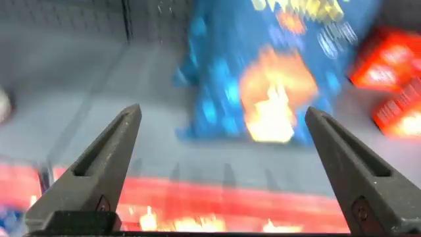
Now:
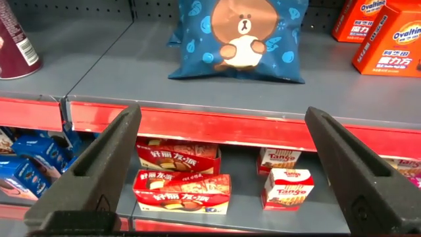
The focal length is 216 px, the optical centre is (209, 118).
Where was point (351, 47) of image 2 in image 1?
[370, 95]
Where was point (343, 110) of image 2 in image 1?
hidden
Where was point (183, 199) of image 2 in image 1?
out of view
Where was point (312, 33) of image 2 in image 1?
hidden
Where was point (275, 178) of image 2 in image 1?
hidden
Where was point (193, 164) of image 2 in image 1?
hidden
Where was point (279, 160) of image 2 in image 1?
hidden
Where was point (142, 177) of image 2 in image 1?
hidden
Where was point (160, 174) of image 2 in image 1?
hidden
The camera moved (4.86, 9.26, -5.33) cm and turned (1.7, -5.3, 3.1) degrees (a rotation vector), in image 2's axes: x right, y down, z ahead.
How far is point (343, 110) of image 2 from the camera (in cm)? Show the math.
Match in image 1: hidden, so can't triangulate
Estimated depth ≈ 28.6 cm
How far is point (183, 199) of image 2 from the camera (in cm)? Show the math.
Match in image 1: out of view, so can't triangulate
Estimated depth ≈ 53.2 cm
